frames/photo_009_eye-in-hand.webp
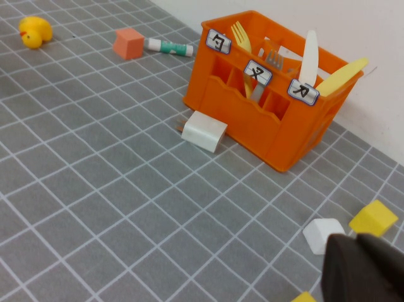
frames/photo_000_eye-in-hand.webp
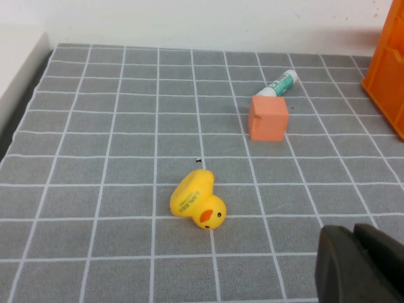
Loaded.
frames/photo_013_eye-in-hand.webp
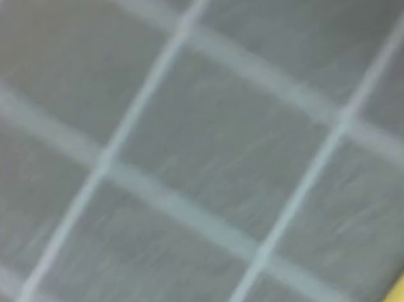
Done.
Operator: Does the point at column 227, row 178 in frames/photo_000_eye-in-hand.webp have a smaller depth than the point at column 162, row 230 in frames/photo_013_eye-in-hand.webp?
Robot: no
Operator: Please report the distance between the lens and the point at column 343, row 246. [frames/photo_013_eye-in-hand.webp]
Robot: around 9.0 inches
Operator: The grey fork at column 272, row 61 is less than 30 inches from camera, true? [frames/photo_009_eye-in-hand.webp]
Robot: yes
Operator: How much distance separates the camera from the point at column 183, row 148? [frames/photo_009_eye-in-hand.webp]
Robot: around 22.4 inches
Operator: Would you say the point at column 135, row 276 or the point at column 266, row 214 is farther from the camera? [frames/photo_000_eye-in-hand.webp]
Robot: the point at column 266, row 214
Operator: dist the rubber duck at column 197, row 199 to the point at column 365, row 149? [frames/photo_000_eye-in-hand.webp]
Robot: around 8.2 inches
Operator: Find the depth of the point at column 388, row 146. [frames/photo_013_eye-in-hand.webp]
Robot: around 9.1 inches
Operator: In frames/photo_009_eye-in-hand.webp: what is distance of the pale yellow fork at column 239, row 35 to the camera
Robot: around 19.9 inches
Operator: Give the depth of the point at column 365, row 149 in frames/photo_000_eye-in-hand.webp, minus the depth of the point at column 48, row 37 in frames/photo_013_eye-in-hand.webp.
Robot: 6.1 inches
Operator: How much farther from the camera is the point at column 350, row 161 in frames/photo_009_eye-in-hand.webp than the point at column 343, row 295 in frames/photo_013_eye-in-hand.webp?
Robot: 17.2 inches
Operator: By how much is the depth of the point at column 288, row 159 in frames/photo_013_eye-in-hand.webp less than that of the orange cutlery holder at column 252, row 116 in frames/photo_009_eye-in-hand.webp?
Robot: 12.7 inches
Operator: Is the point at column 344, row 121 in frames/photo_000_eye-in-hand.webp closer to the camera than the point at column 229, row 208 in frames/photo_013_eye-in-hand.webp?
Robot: no
